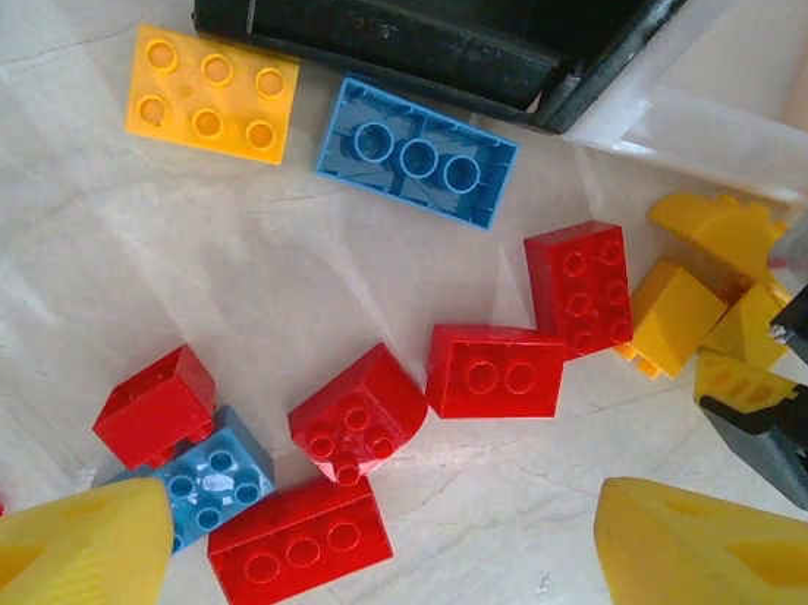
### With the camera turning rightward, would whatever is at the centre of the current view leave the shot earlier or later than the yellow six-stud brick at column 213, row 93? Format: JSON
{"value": "later"}

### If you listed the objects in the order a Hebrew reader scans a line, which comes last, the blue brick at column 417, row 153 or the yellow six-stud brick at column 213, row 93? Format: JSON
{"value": "the yellow six-stud brick"}

